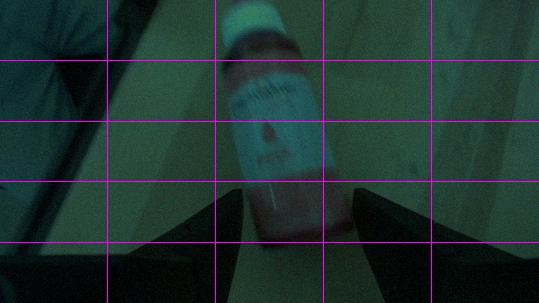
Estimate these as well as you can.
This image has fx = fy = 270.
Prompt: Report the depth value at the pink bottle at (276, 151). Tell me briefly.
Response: Around 88 mm.

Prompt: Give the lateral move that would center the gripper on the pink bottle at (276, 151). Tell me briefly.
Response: For the pink bottle at (276, 151): 9 mm to the left.

